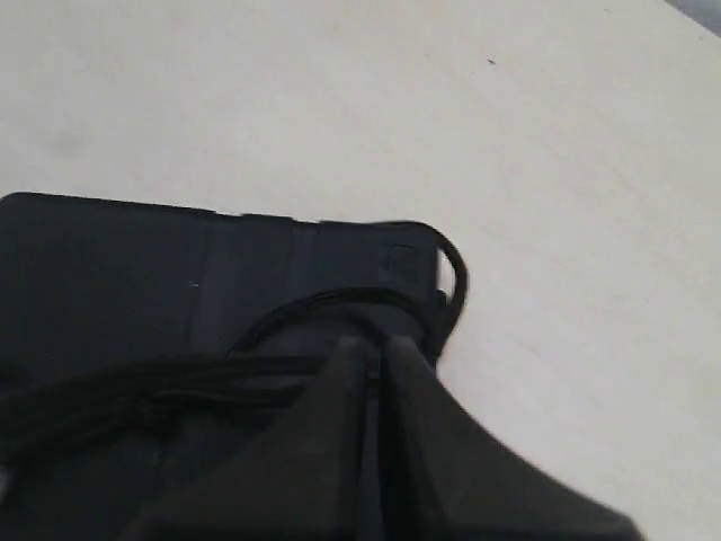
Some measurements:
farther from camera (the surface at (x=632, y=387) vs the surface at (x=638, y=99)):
the surface at (x=638, y=99)
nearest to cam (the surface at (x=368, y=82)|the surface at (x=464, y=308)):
the surface at (x=464, y=308)
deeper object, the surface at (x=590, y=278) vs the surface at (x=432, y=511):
the surface at (x=590, y=278)
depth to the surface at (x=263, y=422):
234 mm
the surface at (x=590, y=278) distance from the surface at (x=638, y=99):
148 mm
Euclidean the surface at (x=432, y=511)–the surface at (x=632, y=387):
301 mm
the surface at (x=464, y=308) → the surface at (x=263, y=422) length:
142 mm
